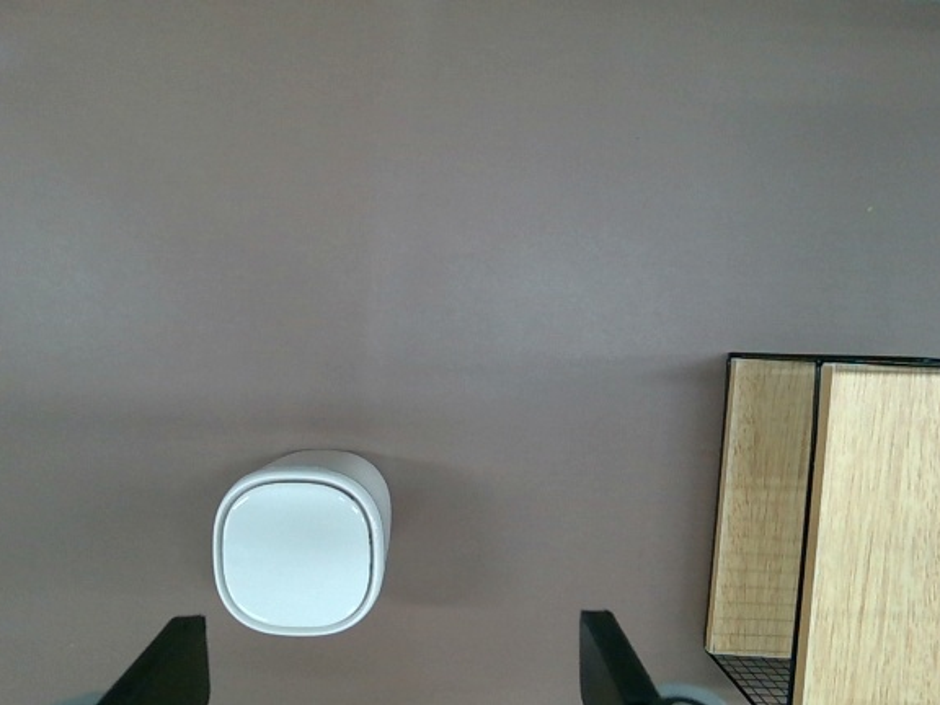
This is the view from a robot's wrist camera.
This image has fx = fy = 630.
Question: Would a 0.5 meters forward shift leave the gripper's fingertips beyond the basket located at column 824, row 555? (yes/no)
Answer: Yes

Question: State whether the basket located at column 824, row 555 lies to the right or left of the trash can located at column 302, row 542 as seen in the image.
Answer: Right

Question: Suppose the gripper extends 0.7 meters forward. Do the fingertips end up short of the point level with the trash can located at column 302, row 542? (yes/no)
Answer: No

